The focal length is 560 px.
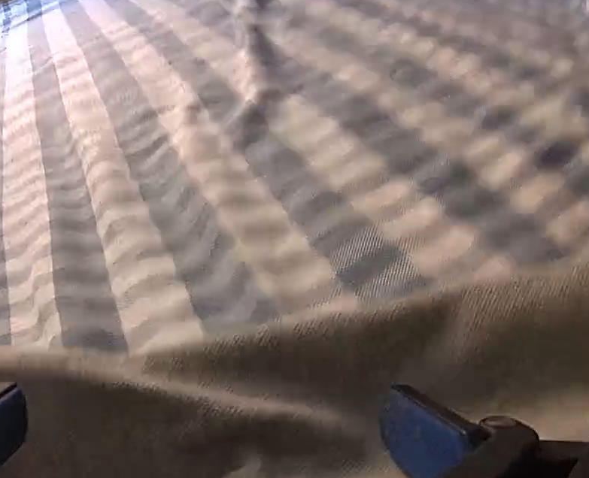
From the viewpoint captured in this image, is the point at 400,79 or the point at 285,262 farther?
the point at 400,79

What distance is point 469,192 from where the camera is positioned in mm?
257

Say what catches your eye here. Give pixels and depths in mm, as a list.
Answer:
- blue checked bed sheet (198, 107): 371 mm

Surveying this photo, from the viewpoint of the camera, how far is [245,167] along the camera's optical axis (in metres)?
0.303

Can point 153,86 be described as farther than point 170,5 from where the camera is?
No

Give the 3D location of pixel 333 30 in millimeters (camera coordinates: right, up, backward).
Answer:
(37, 175, -448)

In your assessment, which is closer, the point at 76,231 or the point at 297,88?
the point at 76,231

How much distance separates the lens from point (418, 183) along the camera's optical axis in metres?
0.268

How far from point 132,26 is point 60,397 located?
538 mm

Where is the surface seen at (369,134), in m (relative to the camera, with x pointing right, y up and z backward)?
(0.043, 0.059, -0.310)

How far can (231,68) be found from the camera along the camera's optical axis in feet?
1.365

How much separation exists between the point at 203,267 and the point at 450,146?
0.476ft

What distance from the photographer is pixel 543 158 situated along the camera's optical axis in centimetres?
26.6

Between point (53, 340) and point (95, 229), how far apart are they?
8.1 centimetres

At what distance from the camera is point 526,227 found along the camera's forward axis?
23.2 cm

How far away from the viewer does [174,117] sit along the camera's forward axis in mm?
364

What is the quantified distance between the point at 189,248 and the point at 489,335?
152mm

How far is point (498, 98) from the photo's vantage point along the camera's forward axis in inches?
12.48
